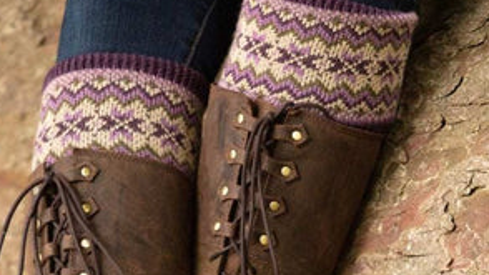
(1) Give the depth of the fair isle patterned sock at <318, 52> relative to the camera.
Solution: 4.2 ft
